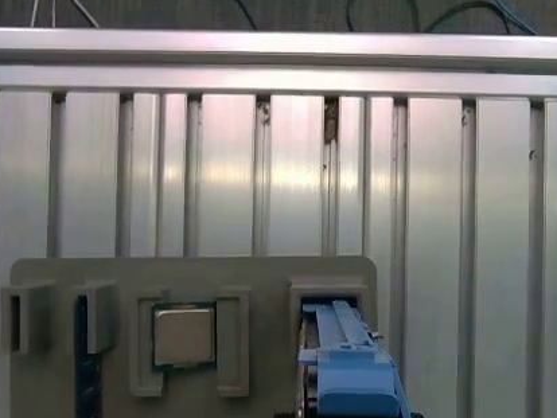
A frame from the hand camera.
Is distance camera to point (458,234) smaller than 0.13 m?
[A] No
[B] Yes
[A] No
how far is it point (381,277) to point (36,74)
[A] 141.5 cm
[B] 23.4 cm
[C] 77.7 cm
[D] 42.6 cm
[B] 23.4 cm
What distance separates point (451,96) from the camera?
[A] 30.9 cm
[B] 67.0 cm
[A] 30.9 cm
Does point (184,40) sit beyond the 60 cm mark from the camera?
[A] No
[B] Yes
[A] No
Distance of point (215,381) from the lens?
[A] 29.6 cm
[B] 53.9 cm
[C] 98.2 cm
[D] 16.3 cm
[A] 29.6 cm
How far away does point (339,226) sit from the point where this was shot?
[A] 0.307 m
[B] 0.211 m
[A] 0.307 m
